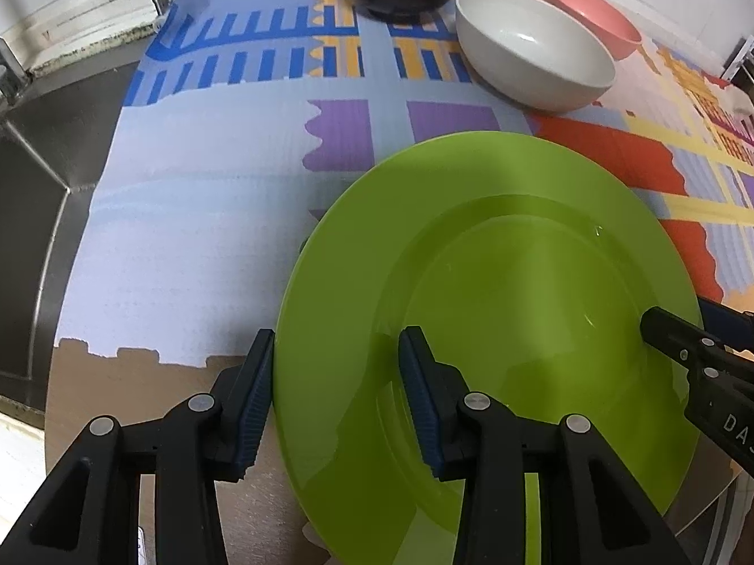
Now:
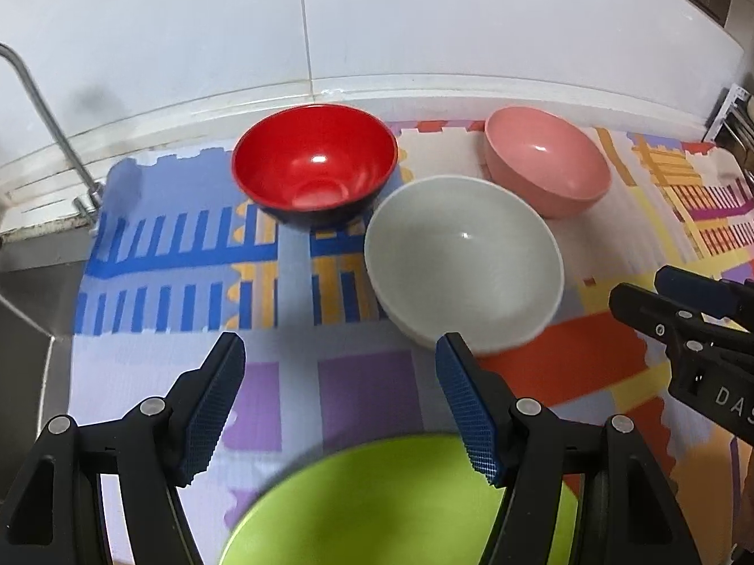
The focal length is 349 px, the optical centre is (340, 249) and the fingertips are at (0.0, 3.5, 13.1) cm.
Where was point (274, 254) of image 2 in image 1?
[355, 32]
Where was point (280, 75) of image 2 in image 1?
out of view
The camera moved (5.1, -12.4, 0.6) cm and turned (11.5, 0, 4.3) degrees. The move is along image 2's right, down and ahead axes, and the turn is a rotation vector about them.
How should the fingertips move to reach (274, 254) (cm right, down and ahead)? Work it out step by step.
In image 1: (355, 32)
Lens distortion: too large to triangulate
Depth by eye ~ 26.1 cm
Right of the camera = (x - centre x) * depth / focal length = (274 - 340) * 26.1 / 349 = -4.9 cm
Down from the camera = (y - centre y) * depth / focal length = (254 - 249) * 26.1 / 349 = 0.4 cm
From the fingertips = (right, down, depth) - fingertips = (-4.9, 0.4, 26.1) - (0.0, 3.5, 13.1) = (-4.9, -3.1, 13.0) cm
Between the fingers? no
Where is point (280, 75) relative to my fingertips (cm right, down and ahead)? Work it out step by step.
In image 1: out of view, so can't triangulate
Depth by eye ~ 29.6 cm
Right of the camera ~ -5.6 cm
Down from the camera ~ -16.4 cm
From the fingertips = (right, down, depth) - fingertips = (-5.6, -16.4, 29.6) - (0.0, 3.5, 13.1) = (-5.6, -19.9, 16.5) cm
Between the fingers? no
